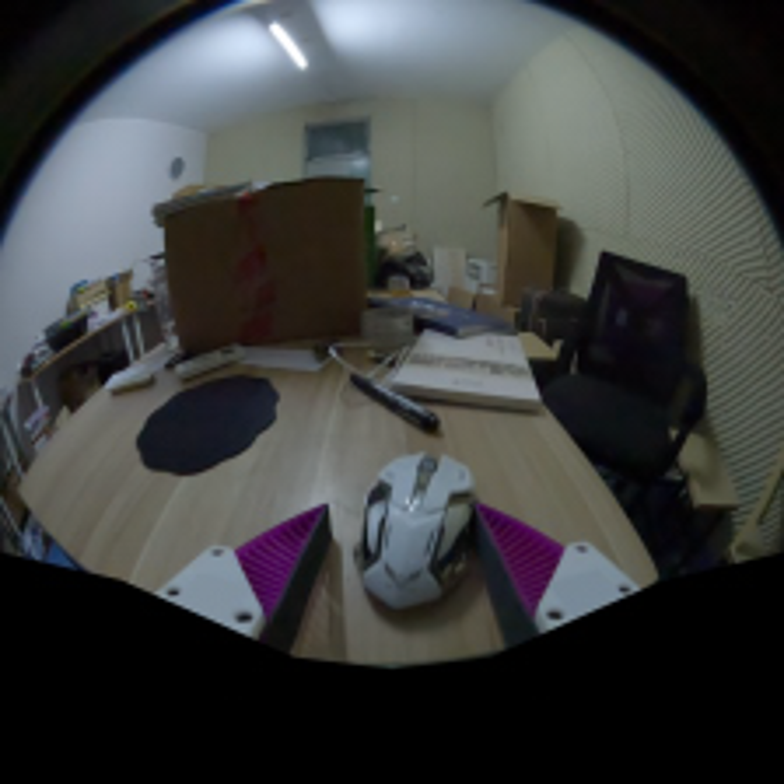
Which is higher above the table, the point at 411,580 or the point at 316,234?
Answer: point at 316,234
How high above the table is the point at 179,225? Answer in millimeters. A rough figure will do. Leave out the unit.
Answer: 279
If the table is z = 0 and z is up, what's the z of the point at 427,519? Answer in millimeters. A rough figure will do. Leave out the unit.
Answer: 43
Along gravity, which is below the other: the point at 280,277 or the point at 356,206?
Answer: point at 280,277
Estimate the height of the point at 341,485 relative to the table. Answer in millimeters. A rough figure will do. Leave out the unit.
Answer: 0
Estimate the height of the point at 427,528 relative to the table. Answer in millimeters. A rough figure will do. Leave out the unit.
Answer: 42
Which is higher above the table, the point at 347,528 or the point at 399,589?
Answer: point at 399,589
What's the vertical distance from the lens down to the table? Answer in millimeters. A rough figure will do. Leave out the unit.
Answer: 174
